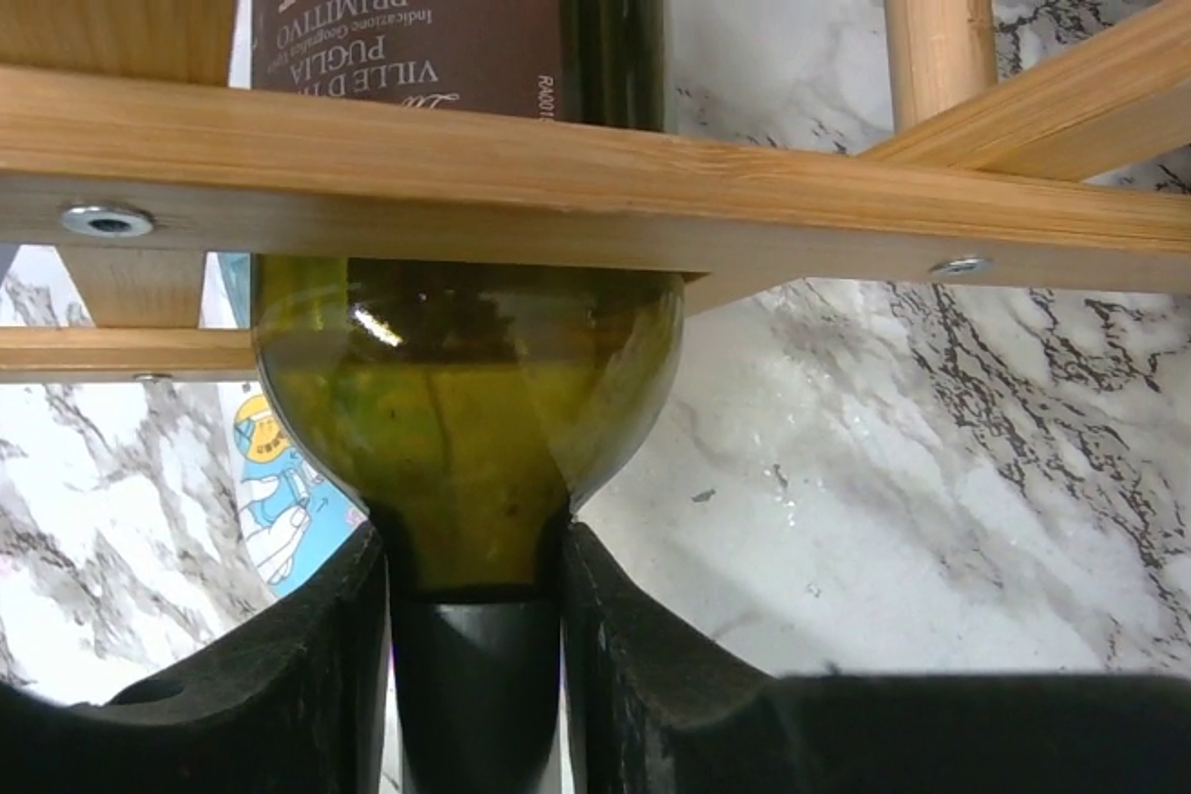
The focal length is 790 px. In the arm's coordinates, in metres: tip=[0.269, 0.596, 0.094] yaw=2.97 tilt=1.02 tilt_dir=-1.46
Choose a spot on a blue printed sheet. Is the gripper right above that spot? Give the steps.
Blue printed sheet: at (281, 490)
Going straight down, the gripper lands at: (482, 539)
Error right in the picture ~ -0.108 m
Error up in the picture ~ 0.013 m
Picture right, in the arm's axes = (cos(yaw), sin(yaw)) = (cos(2.97), sin(2.97)) = (-0.985, 0.171)
Picture up, in the arm's axes = (-sin(yaw), cos(yaw)) = (-0.171, -0.985)
Move = error right * picture right + error up * picture up = -0.108 * (-0.985, 0.171) + 0.013 * (-0.171, -0.985) = (0.104, -0.031) m
New position = tip + move = (0.269, 0.596) + (0.104, -0.031) = (0.373, 0.565) m
Distance to move = sqrt(0.104**2 + (-0.031)**2) = 0.109 m
Lined up (within 0.02 m)? 0.109 >= 0.02, so no
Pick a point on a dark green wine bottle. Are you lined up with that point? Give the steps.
Dark green wine bottle: at (468, 408)
Going straight down, the gripper lands at: (482, 539)
Error right in the picture ~ 0.016 m
Error up in the picture ~ 0.020 m
Picture right, in the arm's axes = (cos(yaw), sin(yaw)) = (cos(2.97), sin(2.97)) = (-0.985, 0.171)
Picture up, in the arm's axes = (-sin(yaw), cos(yaw)) = (-0.171, -0.985)
Move = error right * picture right + error up * picture up = 0.016 * (-0.985, 0.171) + 0.020 * (-0.171, -0.985) = (-0.019, -0.017) m
New position = tip + move = (0.269, 0.596) + (-0.019, -0.017) = (0.250, 0.579) m
Distance to move = sqrt((-0.019)**2 + (-0.017)**2) = 0.025 m
Lined up (within 0.02 m)? 0.025 >= 0.02, so no
